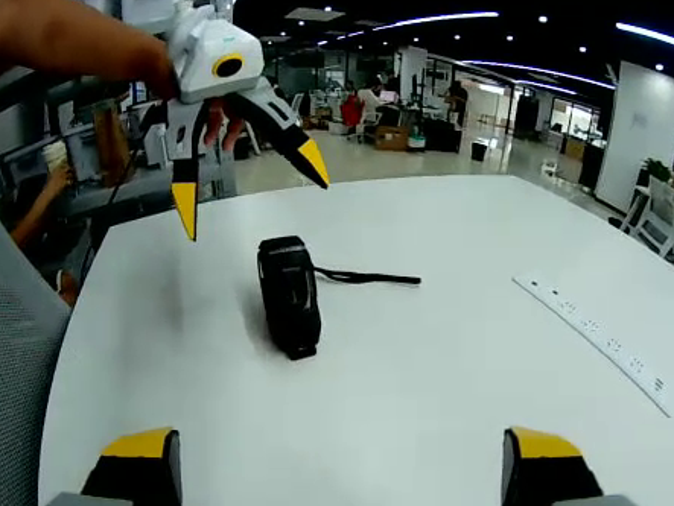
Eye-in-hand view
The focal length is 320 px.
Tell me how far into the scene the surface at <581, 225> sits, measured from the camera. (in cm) 62.3
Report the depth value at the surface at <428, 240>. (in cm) 48.5
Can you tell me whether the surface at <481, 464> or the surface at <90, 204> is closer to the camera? surface at <481, 464>
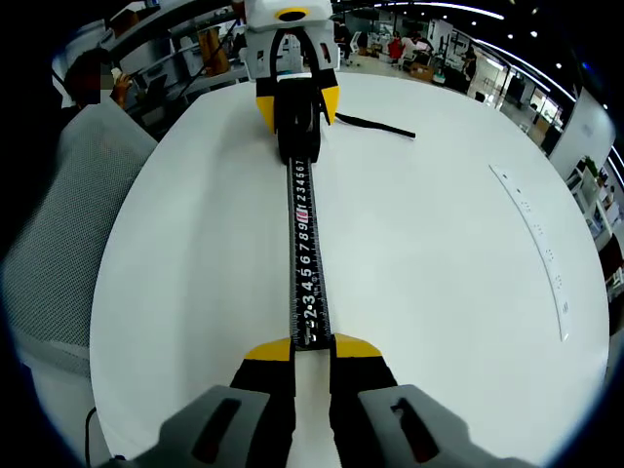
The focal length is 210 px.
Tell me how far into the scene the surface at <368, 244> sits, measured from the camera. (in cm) 16.2
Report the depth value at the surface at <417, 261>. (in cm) 15.3
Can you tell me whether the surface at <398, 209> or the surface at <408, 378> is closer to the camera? surface at <408, 378>
